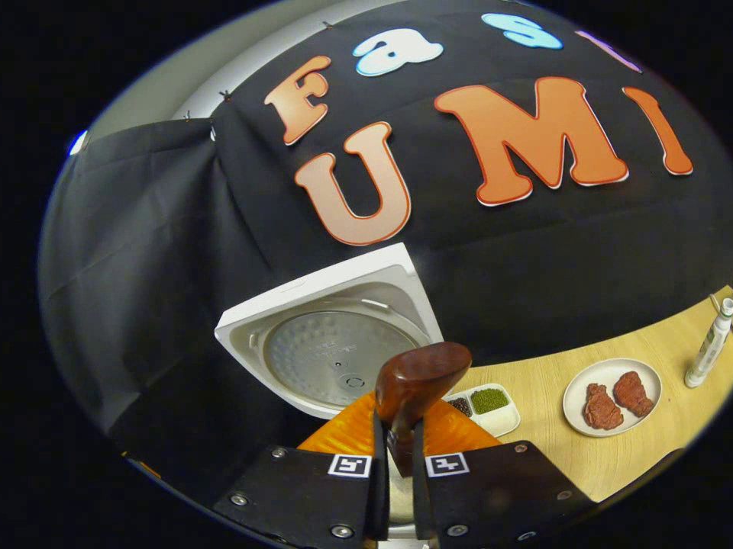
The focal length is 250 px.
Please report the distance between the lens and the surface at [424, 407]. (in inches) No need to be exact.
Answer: 3
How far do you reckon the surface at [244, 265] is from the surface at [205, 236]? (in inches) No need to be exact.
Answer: 7
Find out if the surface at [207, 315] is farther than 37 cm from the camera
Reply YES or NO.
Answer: YES
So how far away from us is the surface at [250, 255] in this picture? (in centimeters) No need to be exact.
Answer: 75
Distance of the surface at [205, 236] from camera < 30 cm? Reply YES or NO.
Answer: NO
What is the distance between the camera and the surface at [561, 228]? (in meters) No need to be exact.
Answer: 0.37
